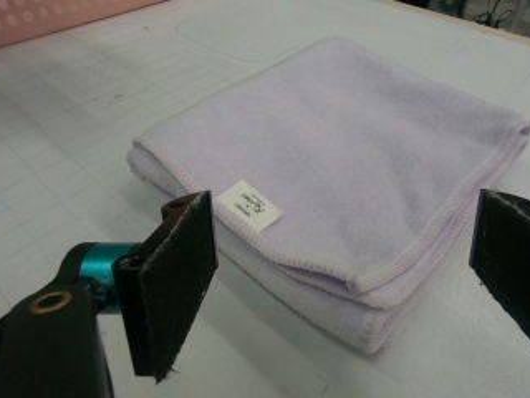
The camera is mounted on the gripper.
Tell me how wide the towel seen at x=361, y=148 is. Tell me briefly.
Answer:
The real width of the towel seen at x=361, y=148 is roughly 160 mm.
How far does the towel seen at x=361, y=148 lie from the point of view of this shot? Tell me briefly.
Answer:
The distance from the camera to the towel seen at x=361, y=148 is 215 mm.
